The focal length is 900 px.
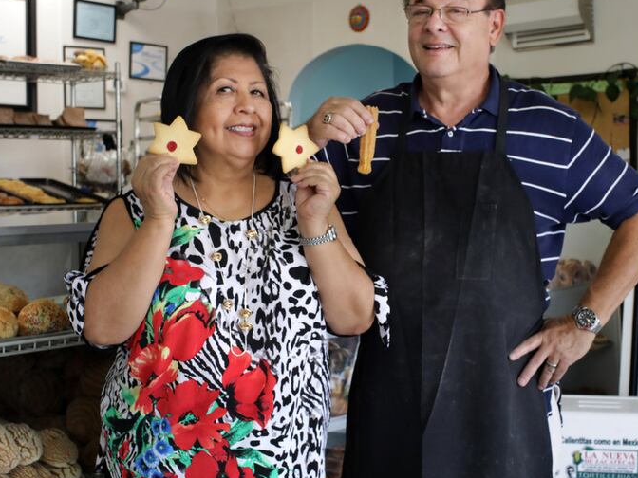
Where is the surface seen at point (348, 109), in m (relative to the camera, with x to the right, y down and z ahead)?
(0.06, -0.26, 1.84)

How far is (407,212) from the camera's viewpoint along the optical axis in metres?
2.02

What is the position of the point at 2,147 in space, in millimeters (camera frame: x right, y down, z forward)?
(-2395, -693, 6804)

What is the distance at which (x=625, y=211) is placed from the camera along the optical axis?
2.12 meters

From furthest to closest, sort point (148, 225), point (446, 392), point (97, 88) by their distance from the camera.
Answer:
point (97, 88) > point (446, 392) > point (148, 225)

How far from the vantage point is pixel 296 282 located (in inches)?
67.3

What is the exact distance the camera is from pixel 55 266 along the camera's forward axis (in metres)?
2.31

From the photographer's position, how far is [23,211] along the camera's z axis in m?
4.83

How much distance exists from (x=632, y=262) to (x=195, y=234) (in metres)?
1.06

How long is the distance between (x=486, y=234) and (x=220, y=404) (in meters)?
0.72

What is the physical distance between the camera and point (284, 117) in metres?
7.35

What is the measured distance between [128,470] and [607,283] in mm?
1183

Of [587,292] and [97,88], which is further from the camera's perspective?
[97,88]

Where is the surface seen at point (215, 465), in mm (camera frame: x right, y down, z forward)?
(-186, 408, 1633)

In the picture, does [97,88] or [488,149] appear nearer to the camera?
[488,149]

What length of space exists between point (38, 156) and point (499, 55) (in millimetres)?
3585

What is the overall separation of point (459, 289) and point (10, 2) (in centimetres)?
592

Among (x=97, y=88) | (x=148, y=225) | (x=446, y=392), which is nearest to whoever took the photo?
(x=148, y=225)

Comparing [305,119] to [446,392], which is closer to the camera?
[446,392]

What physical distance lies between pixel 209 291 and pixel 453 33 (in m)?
0.83

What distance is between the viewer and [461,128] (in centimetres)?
207

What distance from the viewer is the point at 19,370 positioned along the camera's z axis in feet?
7.30

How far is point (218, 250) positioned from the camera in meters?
1.71
